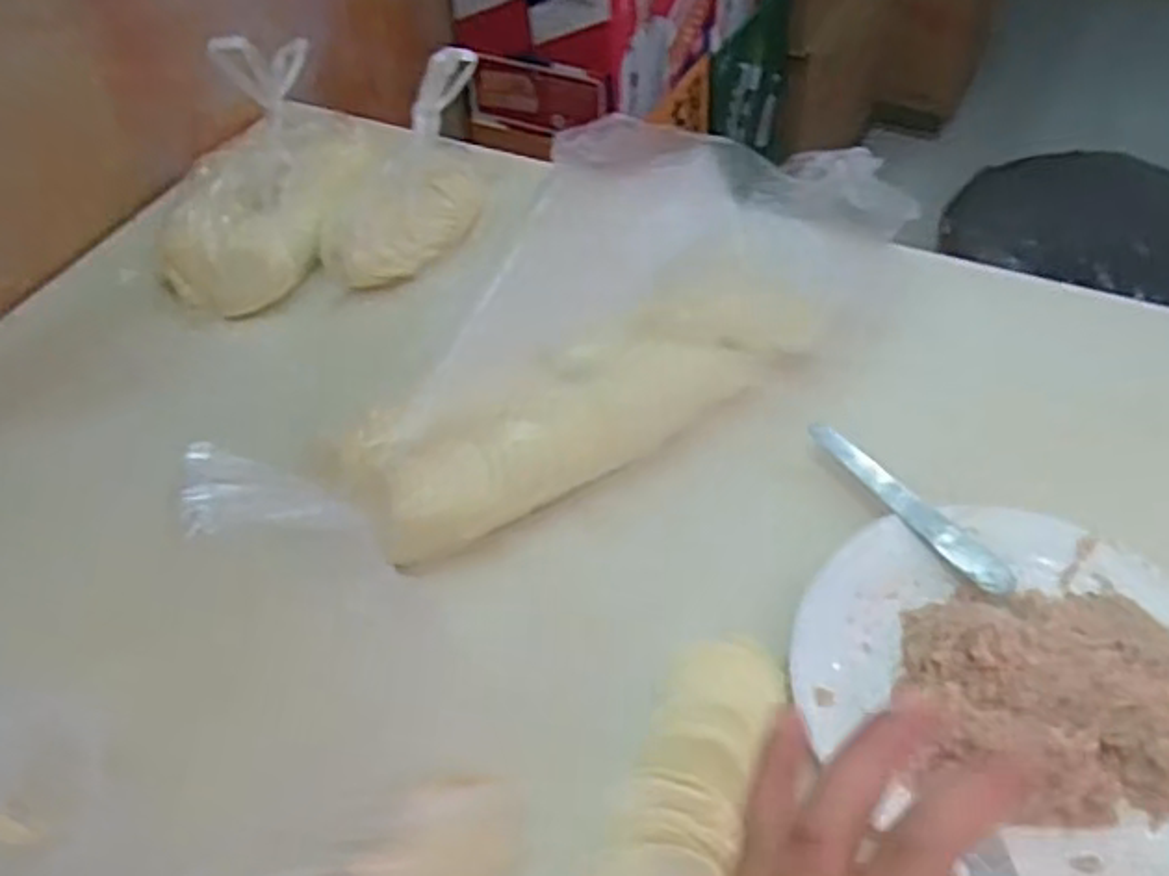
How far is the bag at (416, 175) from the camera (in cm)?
82.7
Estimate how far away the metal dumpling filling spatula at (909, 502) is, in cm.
62.4
